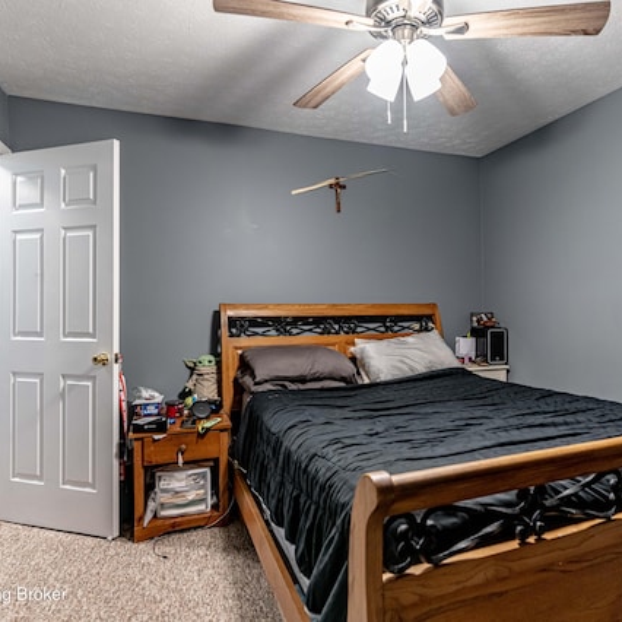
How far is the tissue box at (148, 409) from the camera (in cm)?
272.3
